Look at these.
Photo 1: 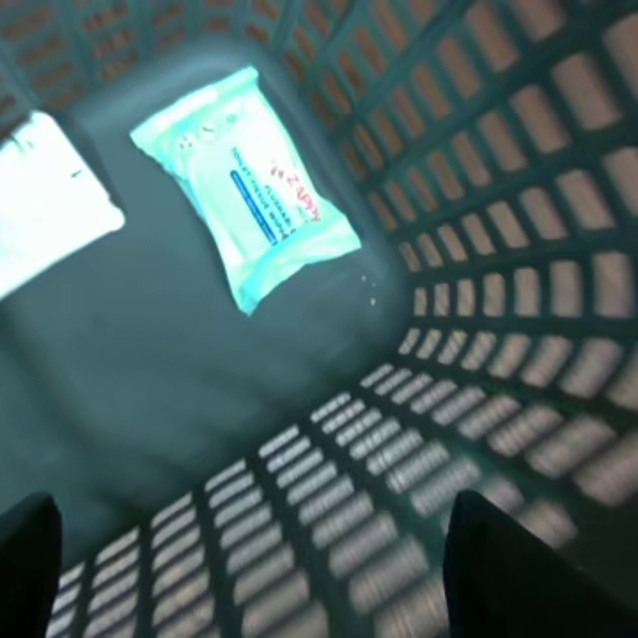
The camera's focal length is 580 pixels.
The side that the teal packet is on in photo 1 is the left.
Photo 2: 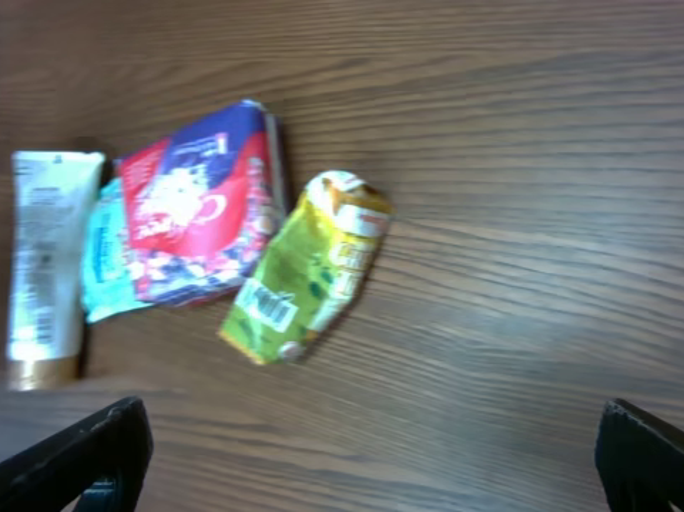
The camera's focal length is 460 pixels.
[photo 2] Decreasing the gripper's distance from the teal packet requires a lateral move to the left.
